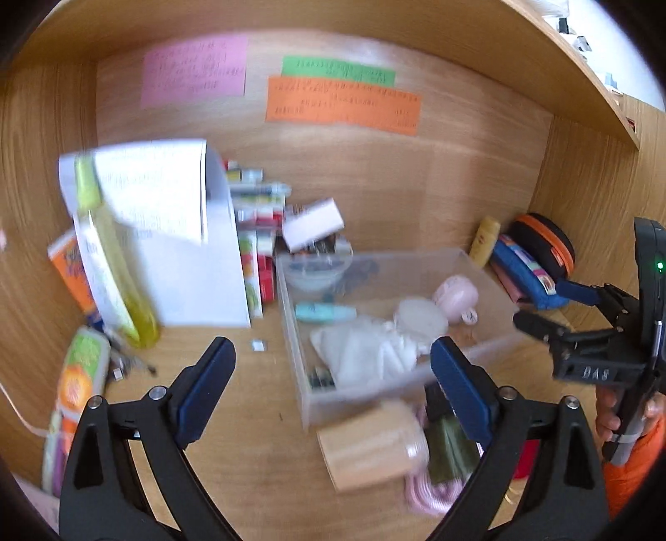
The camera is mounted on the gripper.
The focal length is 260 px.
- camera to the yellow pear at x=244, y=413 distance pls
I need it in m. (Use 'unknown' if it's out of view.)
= unknown
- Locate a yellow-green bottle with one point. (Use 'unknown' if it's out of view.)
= x=116, y=266
